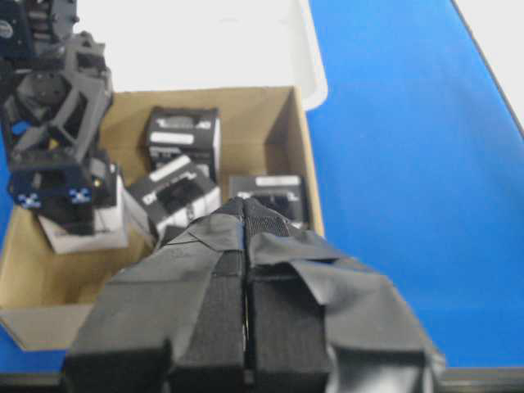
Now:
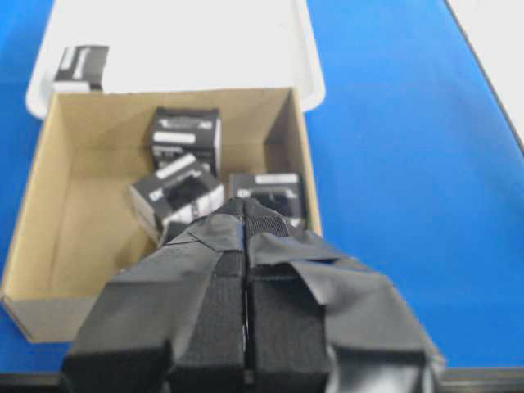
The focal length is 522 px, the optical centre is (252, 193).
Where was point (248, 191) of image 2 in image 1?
[248, 194]
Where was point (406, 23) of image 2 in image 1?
[409, 20]
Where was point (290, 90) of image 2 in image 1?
[291, 89]
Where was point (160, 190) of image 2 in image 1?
[153, 193]
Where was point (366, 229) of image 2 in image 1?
[370, 233]
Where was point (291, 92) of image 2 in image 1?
[292, 91]
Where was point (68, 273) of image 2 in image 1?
[62, 279]
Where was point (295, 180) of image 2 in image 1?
[296, 182]
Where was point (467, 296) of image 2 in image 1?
[474, 302]
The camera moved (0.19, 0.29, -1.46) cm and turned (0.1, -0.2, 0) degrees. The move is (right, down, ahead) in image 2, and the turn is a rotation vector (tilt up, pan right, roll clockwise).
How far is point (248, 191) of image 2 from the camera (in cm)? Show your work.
Match in image 1: (248, 194)
Lens distortion: small
Without the rotation = (248, 194) rotated by (-0.1, 0.2, 0) degrees = (250, 195)
Parallax in y = 195 − 191 = 4 px, too small to triangulate
Estimated depth ≈ 41.7 cm
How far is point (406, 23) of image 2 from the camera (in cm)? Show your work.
Match in image 1: (409, 20)
Lens distortion: small
Without the rotation = (409, 20) rotated by (-0.1, 0.2, 0) degrees = (411, 21)
Parallax in x = 411 − 406 = 5 px, too small to triangulate
Estimated depth ≈ 67.7 cm
